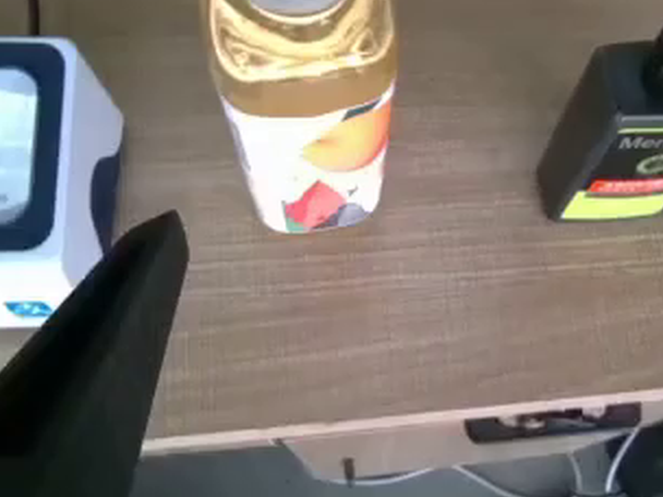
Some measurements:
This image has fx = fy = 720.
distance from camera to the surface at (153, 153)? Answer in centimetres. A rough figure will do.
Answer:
36 centimetres
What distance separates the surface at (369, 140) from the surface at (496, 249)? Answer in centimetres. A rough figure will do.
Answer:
11 centimetres
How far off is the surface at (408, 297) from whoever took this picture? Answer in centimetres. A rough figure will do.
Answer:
33 centimetres
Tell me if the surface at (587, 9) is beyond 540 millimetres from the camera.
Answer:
No
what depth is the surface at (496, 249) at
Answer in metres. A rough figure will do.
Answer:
0.34 metres
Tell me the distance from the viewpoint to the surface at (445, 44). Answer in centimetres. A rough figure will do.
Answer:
38 centimetres
